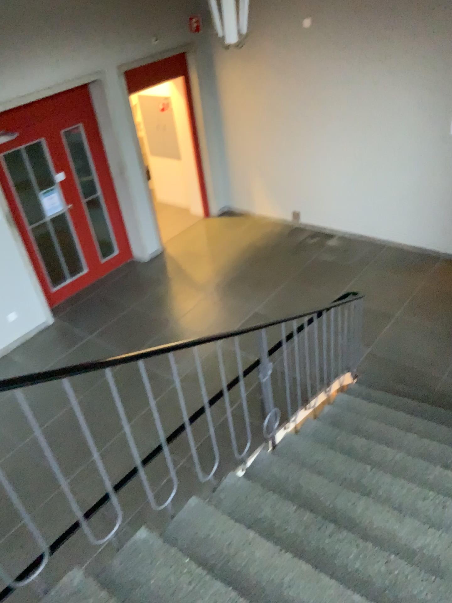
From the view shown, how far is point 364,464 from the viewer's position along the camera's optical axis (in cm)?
302

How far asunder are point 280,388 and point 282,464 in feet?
4.73

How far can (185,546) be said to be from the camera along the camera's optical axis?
2.17 metres

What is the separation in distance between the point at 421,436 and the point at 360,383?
3.15 feet

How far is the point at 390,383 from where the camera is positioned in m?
4.43

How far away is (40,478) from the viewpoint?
153 inches

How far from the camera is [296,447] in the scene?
122 inches

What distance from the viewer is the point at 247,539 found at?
2125mm

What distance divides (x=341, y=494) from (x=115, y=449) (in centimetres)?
215

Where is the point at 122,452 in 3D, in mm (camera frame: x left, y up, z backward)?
(849, -1301, -4180)

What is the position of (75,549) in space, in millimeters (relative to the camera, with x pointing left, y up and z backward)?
(854, -1448, -2881)

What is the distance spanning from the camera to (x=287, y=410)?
4020 mm

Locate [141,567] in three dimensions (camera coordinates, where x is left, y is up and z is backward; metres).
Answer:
(0.32, -1.04, -1.92)

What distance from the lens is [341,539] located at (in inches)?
89.5

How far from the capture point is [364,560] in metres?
2.16

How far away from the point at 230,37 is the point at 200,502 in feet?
11.8
